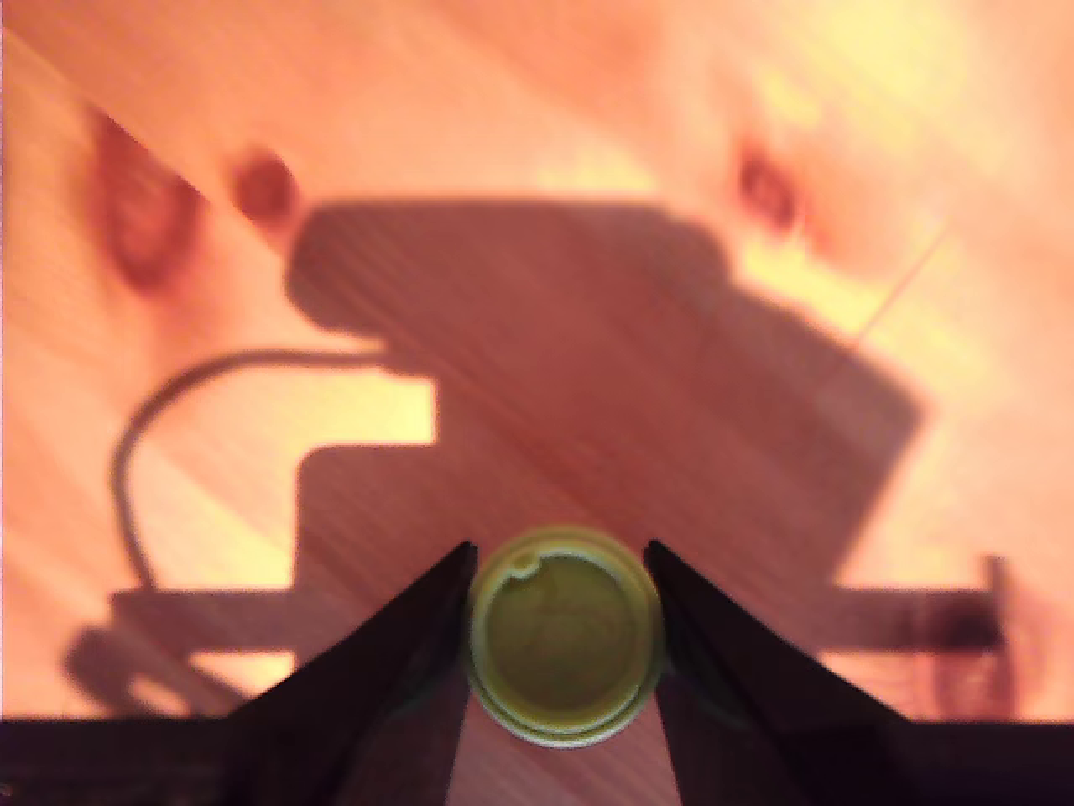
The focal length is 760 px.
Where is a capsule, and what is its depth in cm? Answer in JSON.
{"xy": [557, 635], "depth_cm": 11.3}
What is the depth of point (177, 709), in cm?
15.7
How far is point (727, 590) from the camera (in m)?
0.157
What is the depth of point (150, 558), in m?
0.158
